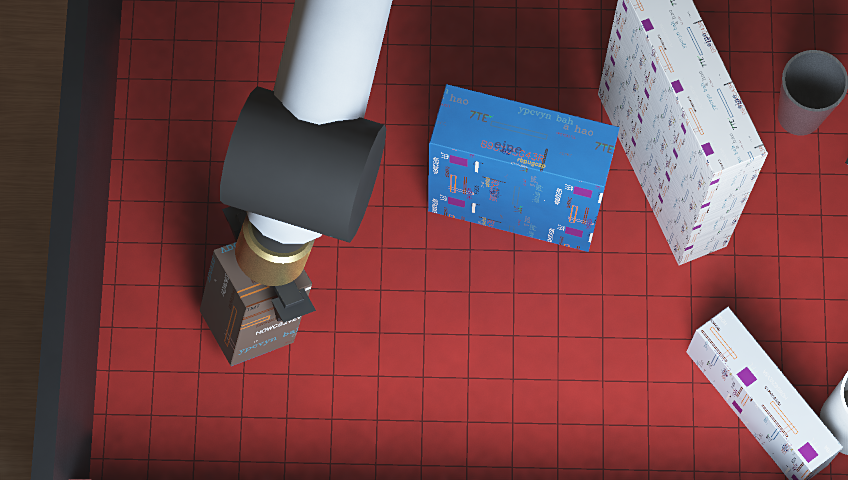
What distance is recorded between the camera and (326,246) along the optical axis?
2.24m

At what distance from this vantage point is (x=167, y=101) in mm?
2287

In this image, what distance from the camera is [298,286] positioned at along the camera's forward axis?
2.10 metres

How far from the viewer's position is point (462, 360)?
2.20 m

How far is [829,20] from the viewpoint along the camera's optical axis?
2.32 metres

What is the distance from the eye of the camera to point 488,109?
6.788 feet

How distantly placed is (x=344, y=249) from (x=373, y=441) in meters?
0.20

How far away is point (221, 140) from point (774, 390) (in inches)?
24.71

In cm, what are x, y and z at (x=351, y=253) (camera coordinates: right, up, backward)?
(-7.4, -1.4, -223.7)

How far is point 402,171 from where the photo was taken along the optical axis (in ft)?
7.43

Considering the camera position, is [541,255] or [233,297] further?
[541,255]

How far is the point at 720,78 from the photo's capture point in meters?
2.00

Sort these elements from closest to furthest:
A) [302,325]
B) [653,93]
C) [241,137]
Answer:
[241,137], [653,93], [302,325]

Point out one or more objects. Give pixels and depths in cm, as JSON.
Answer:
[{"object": "cup", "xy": [810, 91], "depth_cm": 227.5}]

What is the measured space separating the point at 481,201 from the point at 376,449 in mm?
269

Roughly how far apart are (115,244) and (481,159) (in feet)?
1.38

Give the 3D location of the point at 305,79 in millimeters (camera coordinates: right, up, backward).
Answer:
(-104, 140, -1902)

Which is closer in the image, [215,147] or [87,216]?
[87,216]
